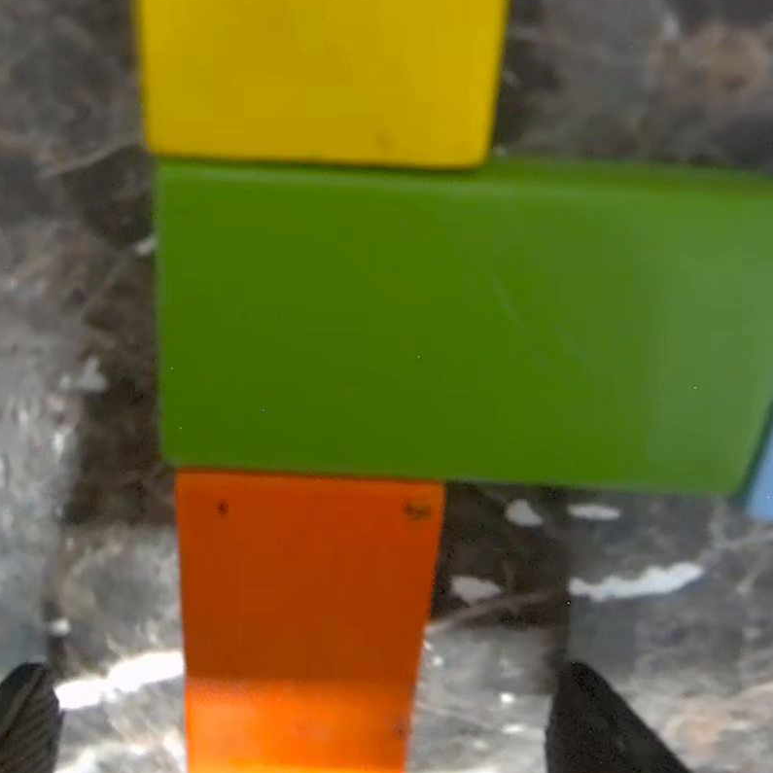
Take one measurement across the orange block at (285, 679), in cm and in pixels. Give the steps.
True size ≈ 2.8 cm
Edge pixels: (186, 674), (415, 686)
Size in pixels = sqrt((415 - 186)^2 + (686 - 674)^2) = 229 px
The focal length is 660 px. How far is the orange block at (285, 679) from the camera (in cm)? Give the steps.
Depth = focal length * true size / size in pixels = 660 * 2.8 / 229 = 8.1 cm
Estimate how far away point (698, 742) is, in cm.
10.2
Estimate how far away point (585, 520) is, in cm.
8.7
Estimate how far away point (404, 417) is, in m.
0.064
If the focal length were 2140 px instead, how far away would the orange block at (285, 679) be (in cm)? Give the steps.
Depth = focal length * true size / size in pixels = 2140 * 2.8 / 229 = 26.2 cm
